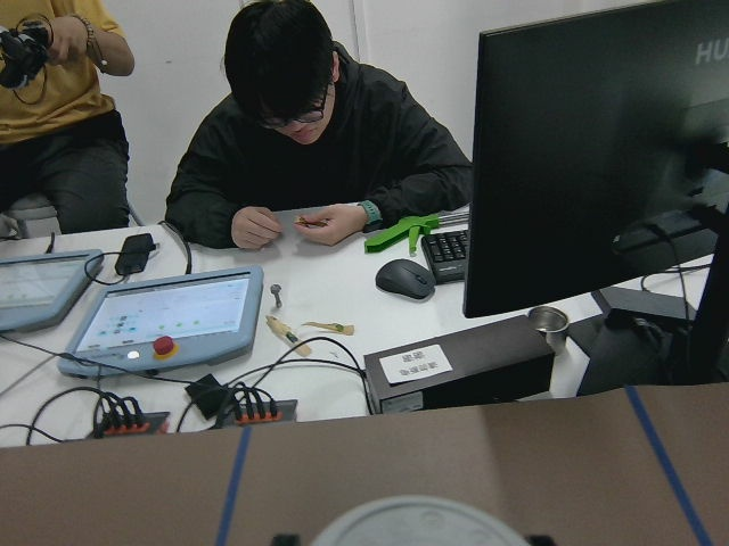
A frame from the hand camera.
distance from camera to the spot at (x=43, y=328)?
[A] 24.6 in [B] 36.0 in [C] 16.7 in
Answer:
B
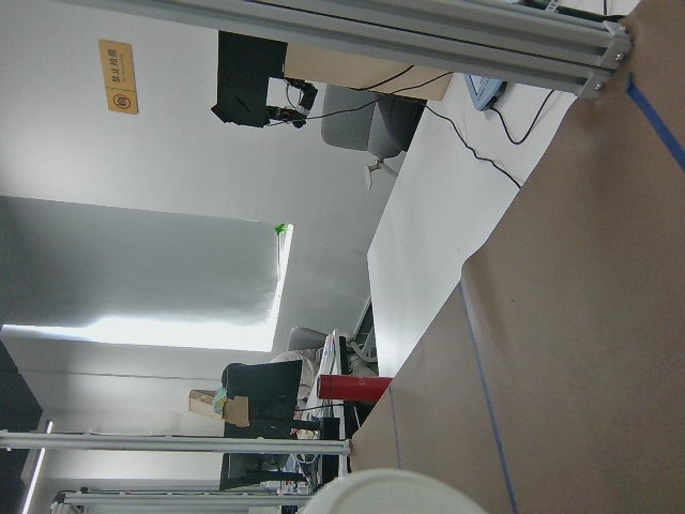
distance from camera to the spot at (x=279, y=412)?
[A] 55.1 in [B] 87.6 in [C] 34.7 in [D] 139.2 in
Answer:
B
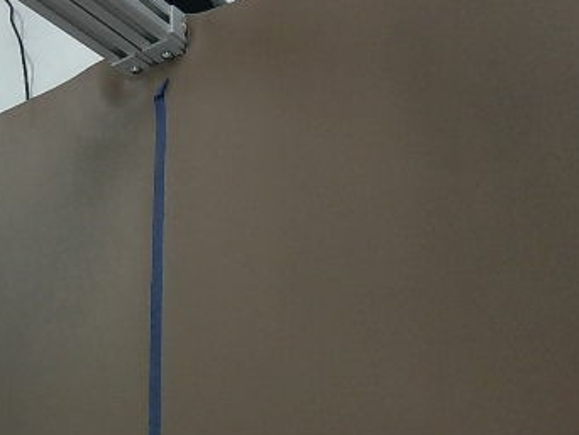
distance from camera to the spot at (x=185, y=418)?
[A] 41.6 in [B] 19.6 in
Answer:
B
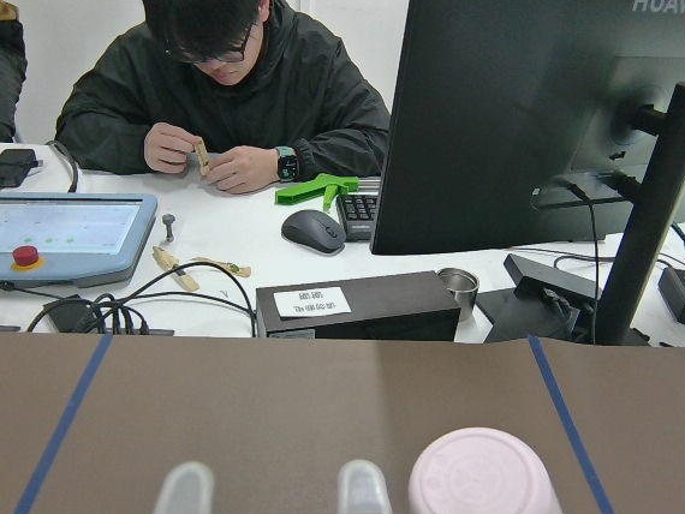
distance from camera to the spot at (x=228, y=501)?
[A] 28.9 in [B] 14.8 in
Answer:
B
